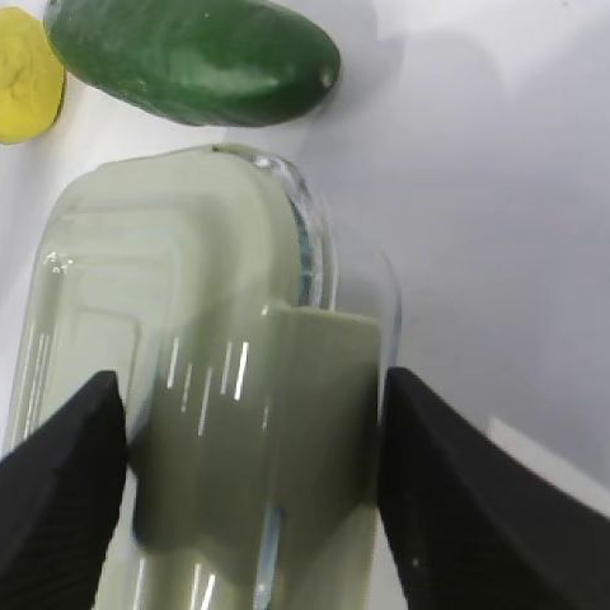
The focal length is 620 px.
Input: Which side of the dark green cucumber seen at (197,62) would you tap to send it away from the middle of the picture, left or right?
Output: Right
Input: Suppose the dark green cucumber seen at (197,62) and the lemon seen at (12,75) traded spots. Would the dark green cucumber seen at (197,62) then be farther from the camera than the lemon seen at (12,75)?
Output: Yes
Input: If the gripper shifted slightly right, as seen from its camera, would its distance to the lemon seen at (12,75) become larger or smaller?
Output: Larger
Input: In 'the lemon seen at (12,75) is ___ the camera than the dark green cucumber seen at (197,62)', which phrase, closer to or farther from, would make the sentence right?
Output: Farther from
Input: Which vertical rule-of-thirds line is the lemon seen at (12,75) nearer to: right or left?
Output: Left
